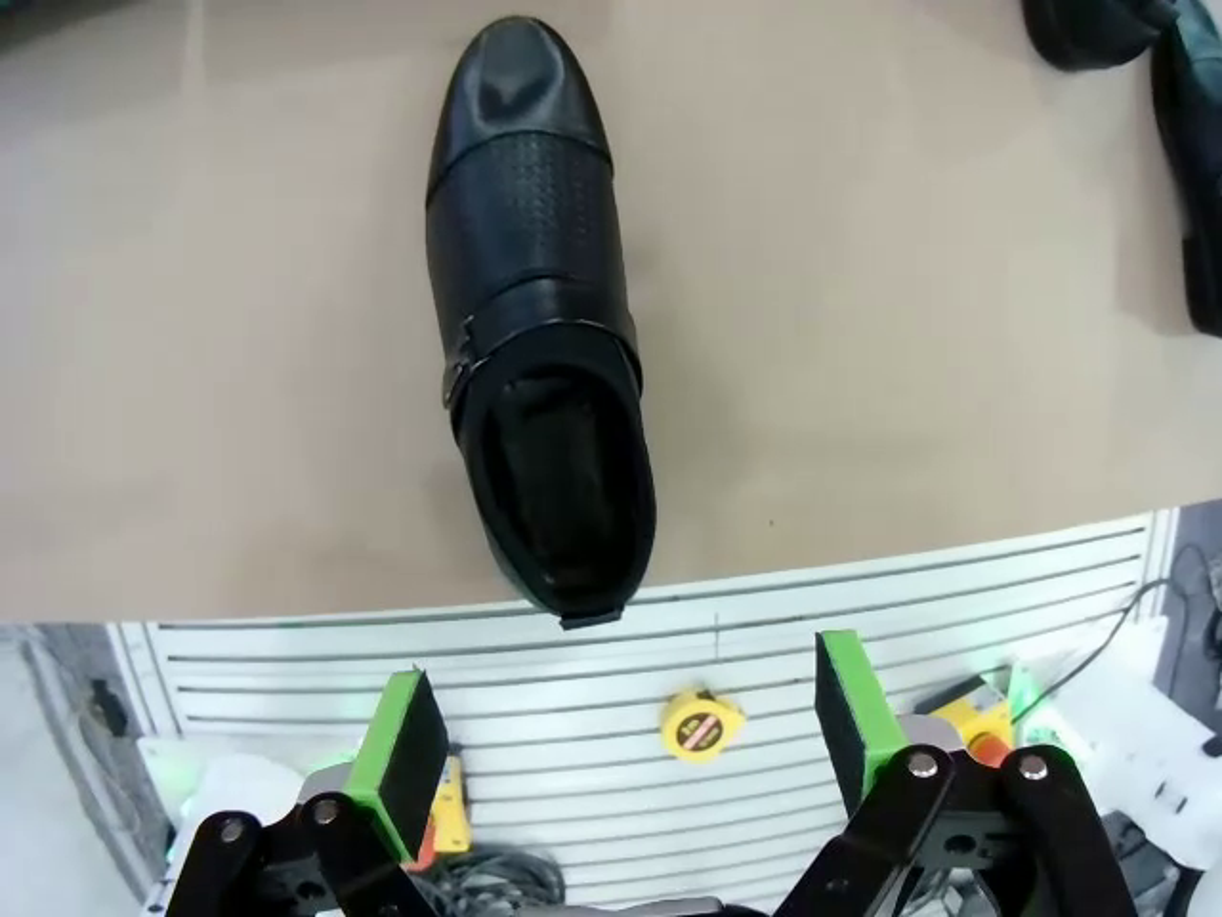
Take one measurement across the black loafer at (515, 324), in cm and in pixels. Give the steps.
Physical size ~ 7.9 cm
Opposite edges: (442, 333), (630, 312)
Apparent size = sqrt((630 - 442)**2 + (333 - 312)**2) = 189 px
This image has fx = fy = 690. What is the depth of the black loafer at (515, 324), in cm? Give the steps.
Depth = focal length * physical size / apparent size = 690 * 7.9 / 189 = 28.8 cm
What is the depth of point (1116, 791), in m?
0.48
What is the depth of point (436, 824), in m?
0.49
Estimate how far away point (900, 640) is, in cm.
56.6
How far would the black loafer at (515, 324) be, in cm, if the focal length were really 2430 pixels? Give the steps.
Depth = focal length * physical size / apparent size = 2430 * 7.9 / 189 = 101.6 cm
